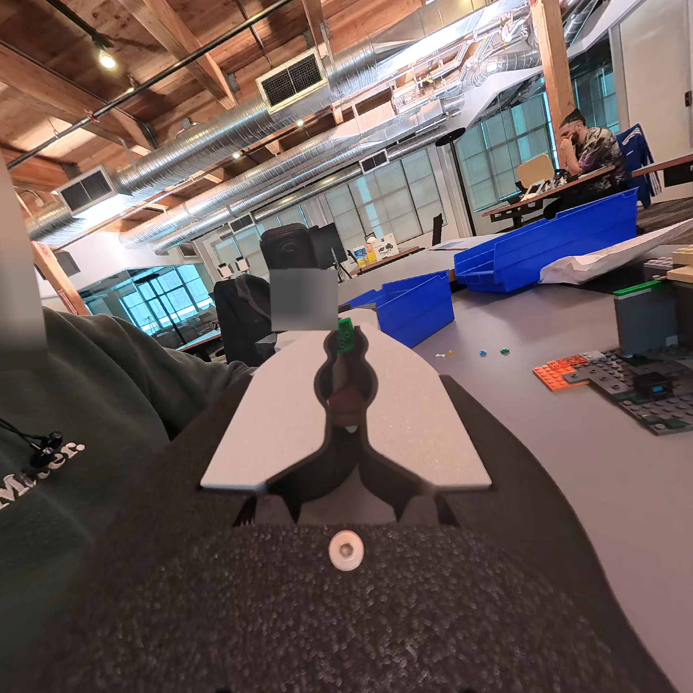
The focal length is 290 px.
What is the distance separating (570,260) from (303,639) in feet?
1.899

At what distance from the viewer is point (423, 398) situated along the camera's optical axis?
8.6cm

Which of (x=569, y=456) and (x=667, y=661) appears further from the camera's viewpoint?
(x=569, y=456)

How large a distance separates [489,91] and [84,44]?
4983 mm

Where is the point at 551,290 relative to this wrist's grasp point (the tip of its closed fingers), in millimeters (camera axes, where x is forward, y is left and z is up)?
(404, -387, 96)

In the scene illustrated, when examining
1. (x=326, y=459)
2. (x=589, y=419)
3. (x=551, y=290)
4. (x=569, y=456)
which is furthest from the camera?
(x=551, y=290)

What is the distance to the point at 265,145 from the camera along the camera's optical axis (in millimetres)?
4712

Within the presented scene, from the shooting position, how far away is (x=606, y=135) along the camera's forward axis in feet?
9.144

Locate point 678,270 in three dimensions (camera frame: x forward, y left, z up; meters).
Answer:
(0.234, -0.267, 0.061)

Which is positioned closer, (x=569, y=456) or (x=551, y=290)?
(x=569, y=456)

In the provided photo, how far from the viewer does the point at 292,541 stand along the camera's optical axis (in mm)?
51

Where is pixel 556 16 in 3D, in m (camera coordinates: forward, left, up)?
(3.067, -2.214, 3.486)

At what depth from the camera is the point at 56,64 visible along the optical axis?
2558mm

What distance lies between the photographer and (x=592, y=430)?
0.231m

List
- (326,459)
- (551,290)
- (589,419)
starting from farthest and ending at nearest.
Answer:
(551,290) → (589,419) → (326,459)

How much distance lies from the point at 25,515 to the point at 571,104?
16.381 ft

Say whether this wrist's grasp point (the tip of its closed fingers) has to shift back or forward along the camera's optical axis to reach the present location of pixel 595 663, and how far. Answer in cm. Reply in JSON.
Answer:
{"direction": "back", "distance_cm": 10.5}

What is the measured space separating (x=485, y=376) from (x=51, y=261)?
580.5 centimetres

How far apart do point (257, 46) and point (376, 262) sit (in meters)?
2.727

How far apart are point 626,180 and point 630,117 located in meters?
2.160

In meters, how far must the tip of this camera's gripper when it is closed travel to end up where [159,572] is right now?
0.111

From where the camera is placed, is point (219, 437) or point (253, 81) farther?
point (253, 81)

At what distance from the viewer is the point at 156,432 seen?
0.297m

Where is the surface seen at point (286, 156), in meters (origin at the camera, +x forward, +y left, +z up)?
(4.756, 0.983, 3.108)

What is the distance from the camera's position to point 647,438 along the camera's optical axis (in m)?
0.207

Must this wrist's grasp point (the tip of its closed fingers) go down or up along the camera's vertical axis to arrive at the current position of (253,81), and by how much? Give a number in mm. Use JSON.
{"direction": "up", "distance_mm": 3199}

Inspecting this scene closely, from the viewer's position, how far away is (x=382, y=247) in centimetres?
310.1
